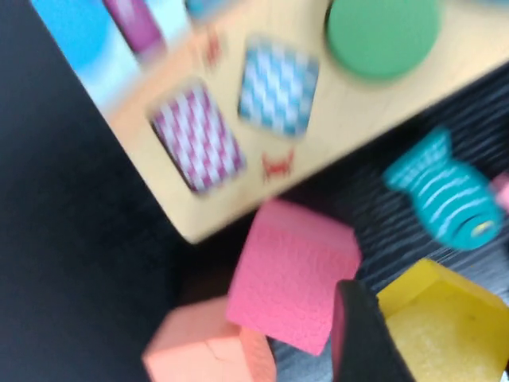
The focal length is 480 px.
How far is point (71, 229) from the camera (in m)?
0.199
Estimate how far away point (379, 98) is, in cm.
17.0
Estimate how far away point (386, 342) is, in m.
0.084
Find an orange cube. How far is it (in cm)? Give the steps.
Location: (196, 346)
Edge pixels: (153, 339), (266, 339)
Size in the image = 266 − 153 = 113 px
Actual size ≈ 4.4 cm
Distance = focal length × actual size ÷ size in the image = 480 × 4.4 ÷ 113 = 18.7 cm
